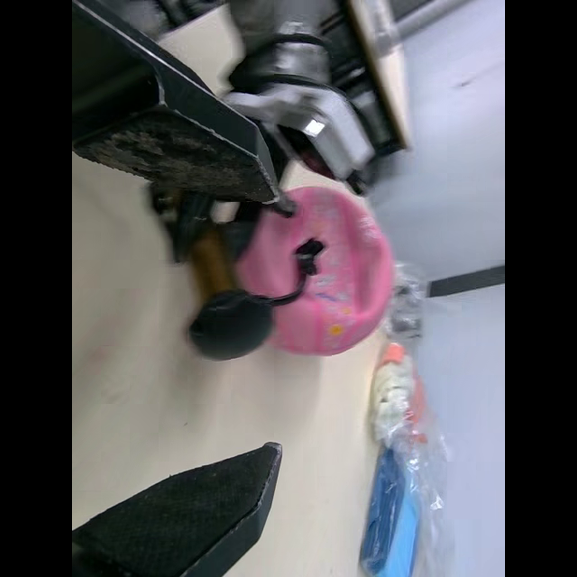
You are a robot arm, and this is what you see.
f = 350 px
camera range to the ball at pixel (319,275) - 0.333 m.
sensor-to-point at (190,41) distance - 0.411 m.
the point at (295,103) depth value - 0.199 m.
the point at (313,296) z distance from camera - 0.309 m.
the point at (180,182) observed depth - 0.082 m.
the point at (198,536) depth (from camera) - 0.065 m.
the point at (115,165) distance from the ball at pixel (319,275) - 0.269 m.
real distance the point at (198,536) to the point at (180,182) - 0.073 m.
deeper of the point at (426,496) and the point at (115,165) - The point at (426,496).
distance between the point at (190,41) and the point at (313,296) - 0.344 m.
